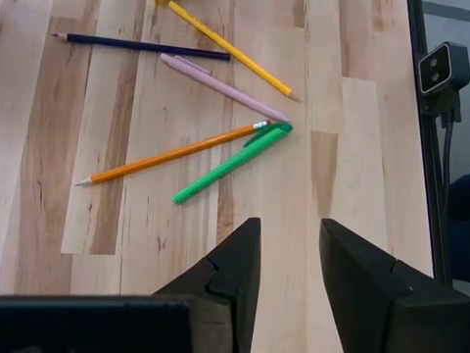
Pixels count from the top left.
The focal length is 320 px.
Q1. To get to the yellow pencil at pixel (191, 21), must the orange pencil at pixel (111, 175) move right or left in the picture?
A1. right

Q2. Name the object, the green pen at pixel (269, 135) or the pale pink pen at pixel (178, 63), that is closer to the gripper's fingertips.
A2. green pen

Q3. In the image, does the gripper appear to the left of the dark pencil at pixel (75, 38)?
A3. No

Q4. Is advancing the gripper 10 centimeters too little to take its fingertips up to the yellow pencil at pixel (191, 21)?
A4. Yes

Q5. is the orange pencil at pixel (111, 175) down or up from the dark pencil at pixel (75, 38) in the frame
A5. down

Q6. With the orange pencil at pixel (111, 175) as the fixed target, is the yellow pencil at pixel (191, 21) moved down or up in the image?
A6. down

